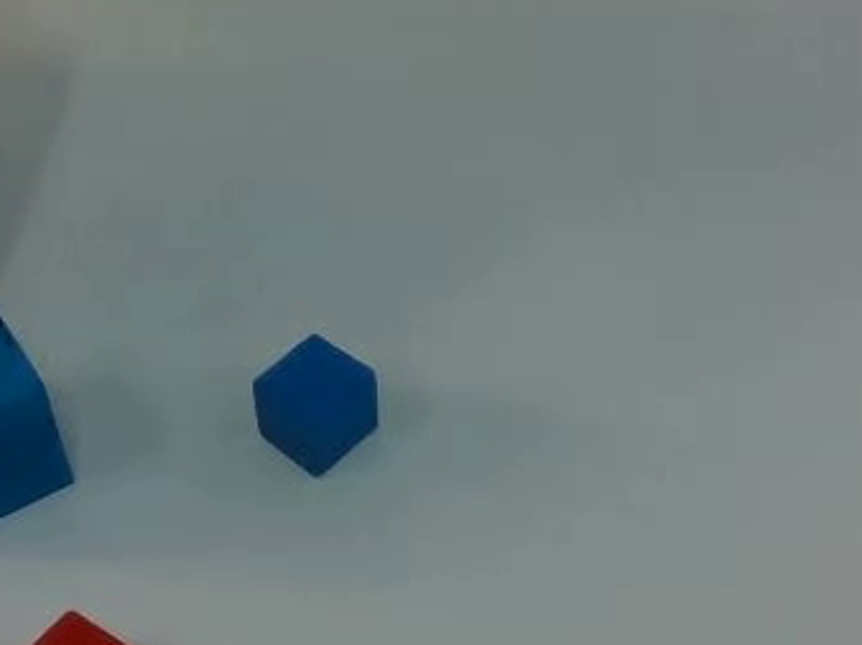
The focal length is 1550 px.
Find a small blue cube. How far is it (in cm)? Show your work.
Location: (320, 391)
Opposite edges: (271, 442), (363, 362)
Size in the image = √((363 - 271)² + (442 - 362)²) = 122 px
Actual size ≈ 4.1 cm
Depth = focal length · actual size / size in the image = 1550 · 4.1 / 122 = 52.1 cm
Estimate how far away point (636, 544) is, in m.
0.480
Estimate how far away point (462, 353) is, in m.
0.539
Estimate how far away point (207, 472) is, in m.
0.514
